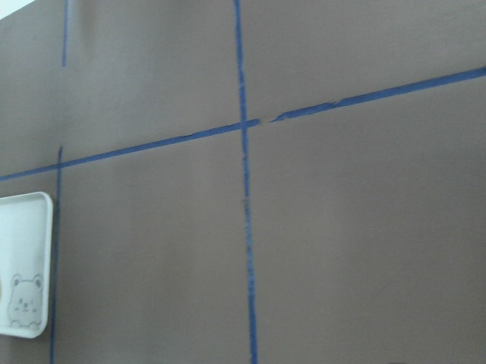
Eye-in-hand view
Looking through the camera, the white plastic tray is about 701 mm away.
